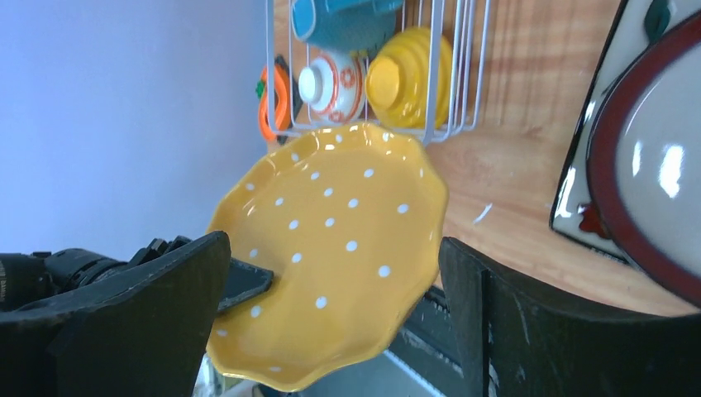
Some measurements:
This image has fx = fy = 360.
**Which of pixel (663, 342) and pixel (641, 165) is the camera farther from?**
pixel (641, 165)

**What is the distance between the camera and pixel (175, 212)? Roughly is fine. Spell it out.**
seventy-seven centimetres

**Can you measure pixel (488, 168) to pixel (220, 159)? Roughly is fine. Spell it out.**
sixty-one centimetres

